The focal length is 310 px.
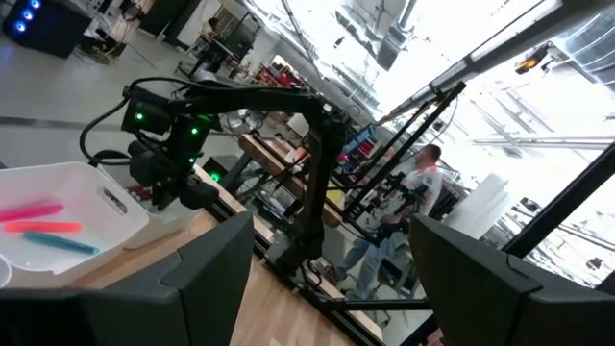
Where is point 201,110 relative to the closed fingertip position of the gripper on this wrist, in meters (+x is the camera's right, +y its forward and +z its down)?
(-0.182, 0.386, -0.124)

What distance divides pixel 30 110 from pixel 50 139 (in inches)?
11.87

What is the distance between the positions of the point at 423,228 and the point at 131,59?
16.262 ft

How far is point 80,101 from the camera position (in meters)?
2.484

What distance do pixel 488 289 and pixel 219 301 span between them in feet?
0.204

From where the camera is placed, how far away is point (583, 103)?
268.5 centimetres

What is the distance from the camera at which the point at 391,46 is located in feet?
12.545

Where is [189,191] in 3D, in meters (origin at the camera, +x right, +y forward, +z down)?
(-0.206, 0.534, 0.028)

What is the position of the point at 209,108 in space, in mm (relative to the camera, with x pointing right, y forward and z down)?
(-160, 500, -109)

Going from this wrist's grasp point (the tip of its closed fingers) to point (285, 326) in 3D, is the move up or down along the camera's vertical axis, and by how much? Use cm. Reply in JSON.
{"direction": "down", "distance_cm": 28.4}

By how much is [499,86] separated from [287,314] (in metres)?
3.760

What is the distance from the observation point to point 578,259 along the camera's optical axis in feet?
11.554

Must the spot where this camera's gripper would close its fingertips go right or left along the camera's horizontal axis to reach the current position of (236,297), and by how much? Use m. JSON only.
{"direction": "left", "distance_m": 0.031}

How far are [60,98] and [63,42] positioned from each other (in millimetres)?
745

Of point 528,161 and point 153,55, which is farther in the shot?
point 153,55

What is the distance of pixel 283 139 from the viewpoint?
2.279 metres

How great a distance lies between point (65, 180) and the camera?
1.469 ft

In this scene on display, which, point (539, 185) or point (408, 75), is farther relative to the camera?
point (408, 75)

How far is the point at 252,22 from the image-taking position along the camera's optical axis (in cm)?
455.3

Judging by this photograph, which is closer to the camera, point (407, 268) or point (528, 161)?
point (407, 268)

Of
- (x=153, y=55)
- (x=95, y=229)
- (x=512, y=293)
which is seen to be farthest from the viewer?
(x=153, y=55)

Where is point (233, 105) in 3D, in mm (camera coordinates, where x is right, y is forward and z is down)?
(-126, 519, -118)

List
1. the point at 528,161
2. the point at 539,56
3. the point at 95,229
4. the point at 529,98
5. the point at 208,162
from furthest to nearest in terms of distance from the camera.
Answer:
the point at 528,161 > the point at 529,98 > the point at 539,56 > the point at 208,162 > the point at 95,229

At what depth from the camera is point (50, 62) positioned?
263.8 centimetres

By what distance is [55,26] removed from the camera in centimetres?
255.1

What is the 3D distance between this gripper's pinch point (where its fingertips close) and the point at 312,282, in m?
0.742

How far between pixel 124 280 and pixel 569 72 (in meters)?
3.439
